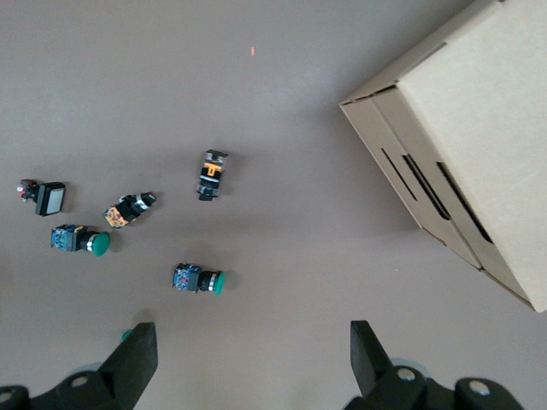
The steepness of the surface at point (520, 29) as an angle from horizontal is 1 deg.
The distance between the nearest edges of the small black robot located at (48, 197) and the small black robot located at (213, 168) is 8.3 inches.
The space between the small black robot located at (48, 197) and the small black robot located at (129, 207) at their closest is 2.7 inches.
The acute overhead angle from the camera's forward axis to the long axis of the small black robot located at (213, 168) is 13 deg.
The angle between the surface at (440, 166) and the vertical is 1 deg.
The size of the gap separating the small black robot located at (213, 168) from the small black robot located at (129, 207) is 2.8 inches.
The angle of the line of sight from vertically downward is 13 deg.
